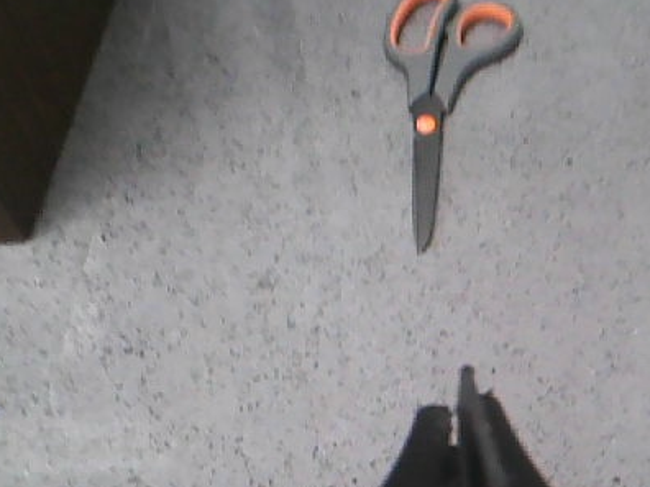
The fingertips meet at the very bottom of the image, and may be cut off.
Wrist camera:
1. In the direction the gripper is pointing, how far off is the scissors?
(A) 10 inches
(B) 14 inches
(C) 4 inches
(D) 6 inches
(B)
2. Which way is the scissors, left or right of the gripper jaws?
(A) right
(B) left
(B)
